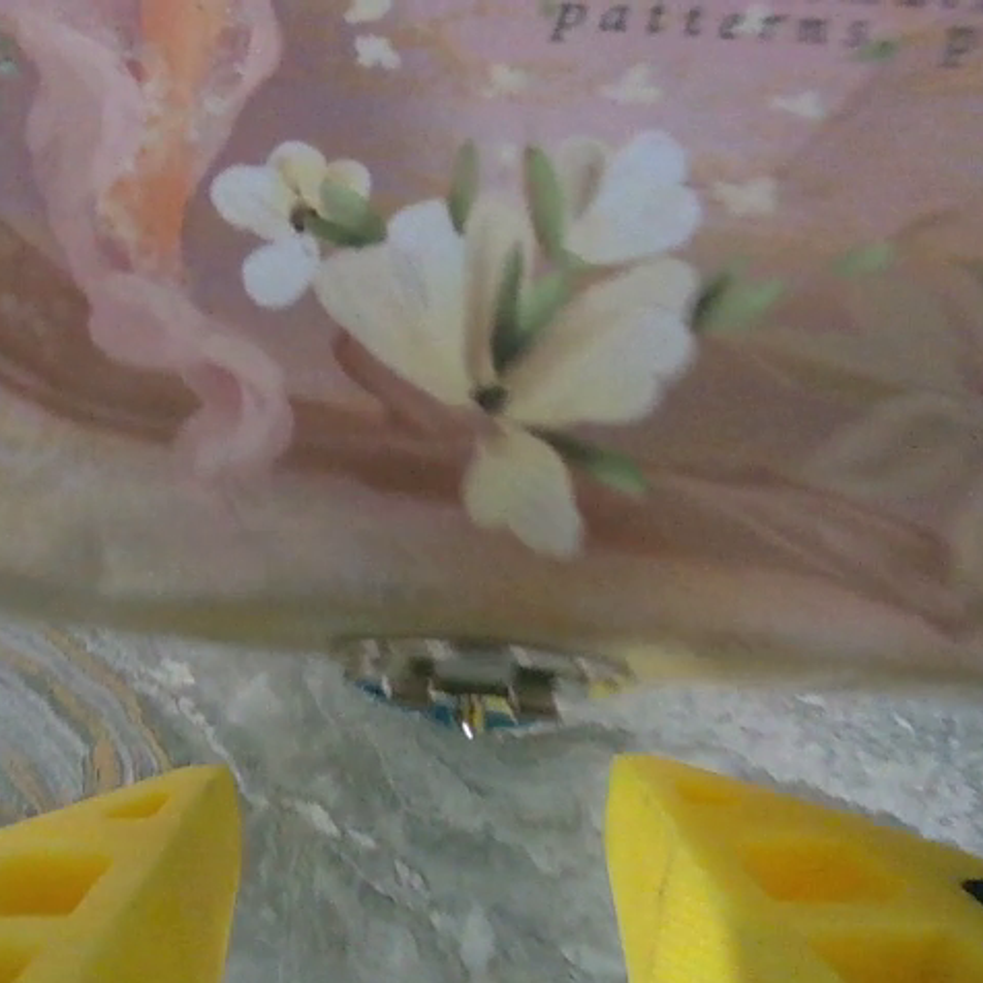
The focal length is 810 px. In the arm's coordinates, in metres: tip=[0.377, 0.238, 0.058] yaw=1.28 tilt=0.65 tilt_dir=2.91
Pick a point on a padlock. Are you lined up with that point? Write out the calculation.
Padlock: pixel (473, 686)
Spot straight below the gripper: (433, 762)
Offset right in the image ≈ 0.005 m
Offset up in the image ≈ 0.014 m
Image right, in the arm's axes = (cos(yaw), sin(yaw)) = (cos(1.28), sin(1.28)) = (0.287, 0.958)
Image up, in the arm's axes = (-sin(yaw), cos(yaw)) = (-0.958, 0.287)
Move = offset right × image right + offset up × image up = 0.005 × (0.287, 0.958) + 0.014 × (-0.958, 0.287) = (-0.012, 0.009) m
New position = tip + move = (0.377, 0.238) + (-0.012, 0.009) = (0.365, 0.247) m
Distance to move = √((-0.012)² + 0.009²) = 0.015 m
Lined up (within 0.02 m)? 0.015 < 0.02, so yes
